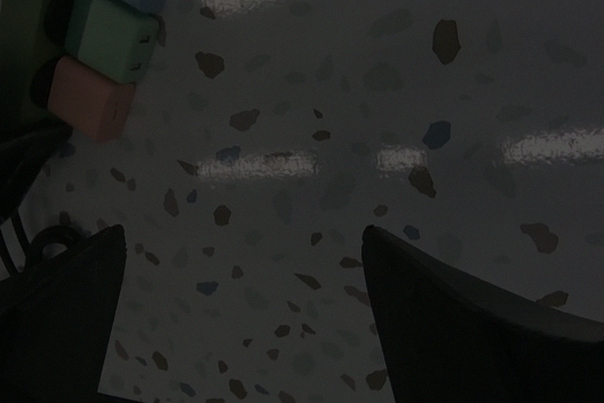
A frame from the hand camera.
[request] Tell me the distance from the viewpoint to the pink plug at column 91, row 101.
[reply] 274 mm
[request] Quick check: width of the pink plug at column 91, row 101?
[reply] 50 mm
